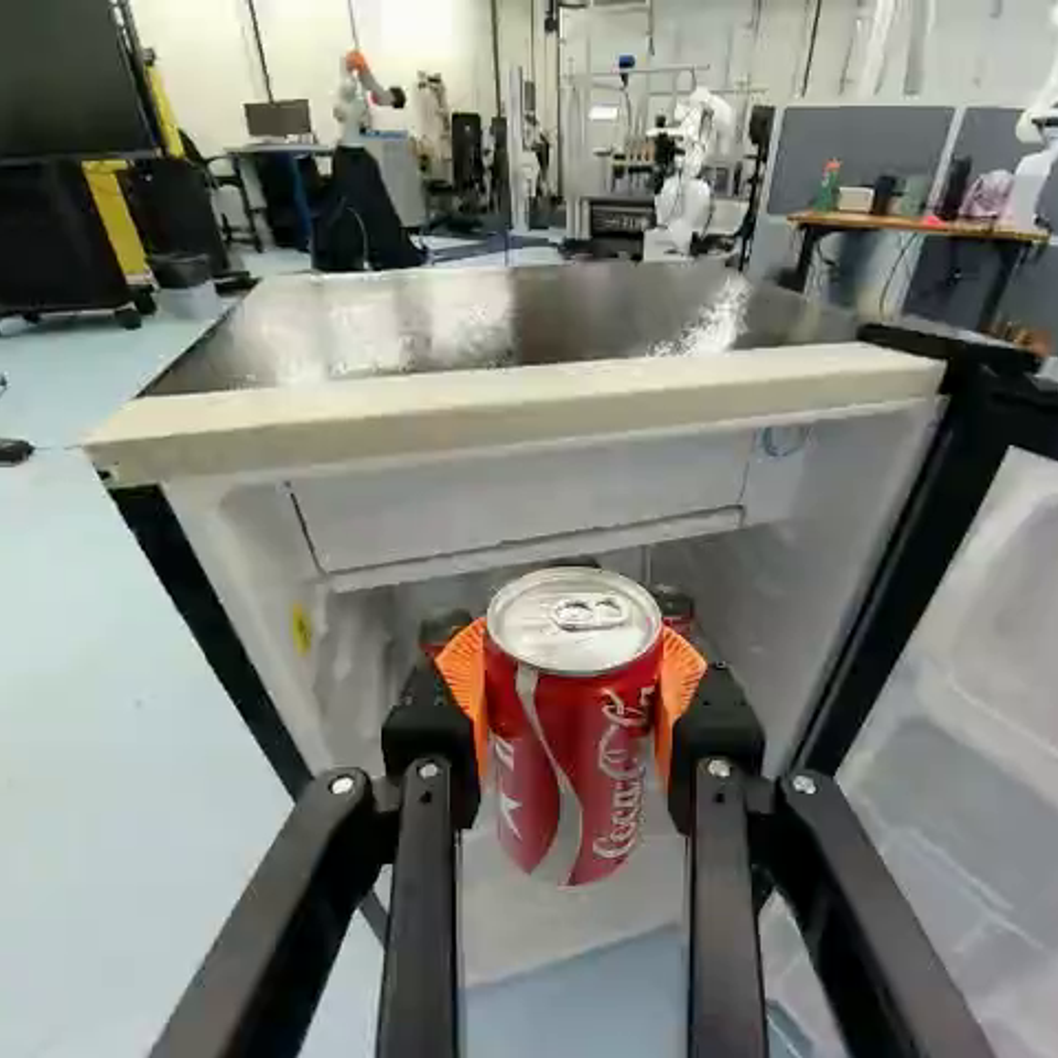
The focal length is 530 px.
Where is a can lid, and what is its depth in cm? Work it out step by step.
Location: (565, 618)
Edge pixels: (488, 620), (660, 620)
Size in the image = 660 - 488 = 172 px
Actual size ≈ 5.1 cm
Depth = focal length × actual size / size in the image = 530 × 5.1 / 172 = 15.7 cm
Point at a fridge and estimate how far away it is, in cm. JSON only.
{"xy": [970, 578], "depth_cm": 28.3}
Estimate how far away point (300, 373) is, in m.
0.28
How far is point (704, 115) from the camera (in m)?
2.35
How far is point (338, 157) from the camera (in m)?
4.81
